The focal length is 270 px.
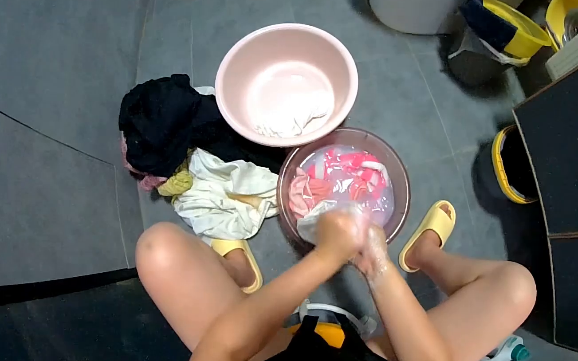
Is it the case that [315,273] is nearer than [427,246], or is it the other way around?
[315,273]

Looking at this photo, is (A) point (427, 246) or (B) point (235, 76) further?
(B) point (235, 76)

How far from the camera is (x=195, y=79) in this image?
865 mm

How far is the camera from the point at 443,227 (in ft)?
2.332

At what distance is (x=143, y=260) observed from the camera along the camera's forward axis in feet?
1.108

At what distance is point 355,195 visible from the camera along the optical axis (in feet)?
2.407

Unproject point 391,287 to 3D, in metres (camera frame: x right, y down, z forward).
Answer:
(0.153, 0.168, 0.377)

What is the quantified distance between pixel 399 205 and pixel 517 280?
16.27 inches

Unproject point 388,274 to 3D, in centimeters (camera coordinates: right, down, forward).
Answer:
(14.9, 14.7, 38.6)

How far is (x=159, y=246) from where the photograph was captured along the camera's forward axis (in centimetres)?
34.0

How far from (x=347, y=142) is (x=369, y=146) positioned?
6.4 cm

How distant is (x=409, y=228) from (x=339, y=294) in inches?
11.62

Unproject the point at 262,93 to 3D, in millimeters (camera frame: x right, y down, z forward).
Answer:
(-81, -253, 774)

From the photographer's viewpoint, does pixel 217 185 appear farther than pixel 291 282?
Yes

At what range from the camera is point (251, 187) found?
72.5cm

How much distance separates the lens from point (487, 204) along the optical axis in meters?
0.738

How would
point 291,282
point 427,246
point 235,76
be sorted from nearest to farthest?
1. point 291,282
2. point 427,246
3. point 235,76

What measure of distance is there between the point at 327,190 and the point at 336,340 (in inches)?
15.47

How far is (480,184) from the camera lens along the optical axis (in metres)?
0.753

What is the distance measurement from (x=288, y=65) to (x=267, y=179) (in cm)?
34.9

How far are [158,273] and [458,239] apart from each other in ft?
2.931

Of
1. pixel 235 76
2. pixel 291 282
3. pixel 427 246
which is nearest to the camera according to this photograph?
pixel 291 282

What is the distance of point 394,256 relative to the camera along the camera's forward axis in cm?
74.3
